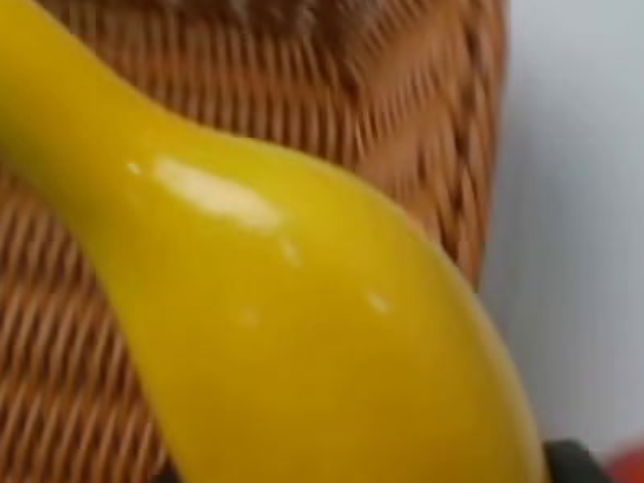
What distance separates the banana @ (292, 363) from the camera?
The depth is 7.8cm.

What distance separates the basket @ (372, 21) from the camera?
The depth is 28.8cm.

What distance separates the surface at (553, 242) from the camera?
The depth is 29.5cm.

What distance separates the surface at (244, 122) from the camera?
The depth is 30.2cm.

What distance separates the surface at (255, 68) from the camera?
The depth is 30.7cm.

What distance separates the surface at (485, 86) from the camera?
The depth is 23.6cm.

